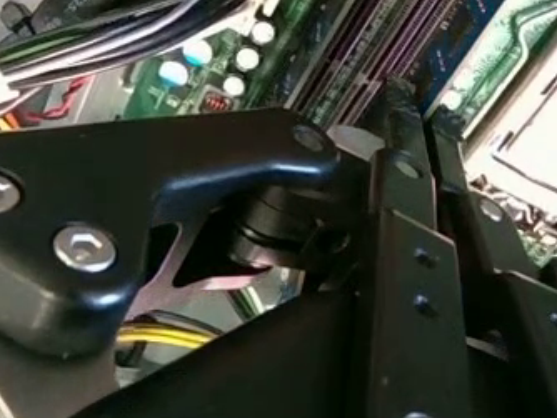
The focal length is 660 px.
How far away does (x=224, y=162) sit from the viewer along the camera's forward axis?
0.322 feet

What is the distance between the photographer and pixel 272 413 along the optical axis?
69 millimetres

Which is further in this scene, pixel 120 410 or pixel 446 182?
pixel 446 182

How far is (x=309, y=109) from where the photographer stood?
0.615ft

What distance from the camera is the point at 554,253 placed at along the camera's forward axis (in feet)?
0.72

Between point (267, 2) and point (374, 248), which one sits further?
point (267, 2)

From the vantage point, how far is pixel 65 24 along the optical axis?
0.12 meters

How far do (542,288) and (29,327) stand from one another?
2.75 inches

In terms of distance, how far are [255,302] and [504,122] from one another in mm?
103

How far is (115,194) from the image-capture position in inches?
3.28

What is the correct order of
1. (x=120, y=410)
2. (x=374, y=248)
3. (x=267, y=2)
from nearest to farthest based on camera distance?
(x=120, y=410) < (x=374, y=248) < (x=267, y=2)

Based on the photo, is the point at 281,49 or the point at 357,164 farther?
the point at 281,49

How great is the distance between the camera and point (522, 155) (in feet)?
0.63

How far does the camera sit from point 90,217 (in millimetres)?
78

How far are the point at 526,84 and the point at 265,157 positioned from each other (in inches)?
4.21

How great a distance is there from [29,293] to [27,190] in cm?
1.4

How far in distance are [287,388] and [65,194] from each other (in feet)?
0.11

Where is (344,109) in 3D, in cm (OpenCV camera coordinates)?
(1.9, -2.9, 18.7)

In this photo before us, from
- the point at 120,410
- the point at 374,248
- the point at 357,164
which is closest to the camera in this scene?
the point at 120,410

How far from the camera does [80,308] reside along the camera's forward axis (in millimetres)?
69

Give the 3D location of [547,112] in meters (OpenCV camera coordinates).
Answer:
(0.078, -0.028, 0.183)

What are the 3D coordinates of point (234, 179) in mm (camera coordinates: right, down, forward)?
(-6, -5, 99)

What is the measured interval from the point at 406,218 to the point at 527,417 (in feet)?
0.11
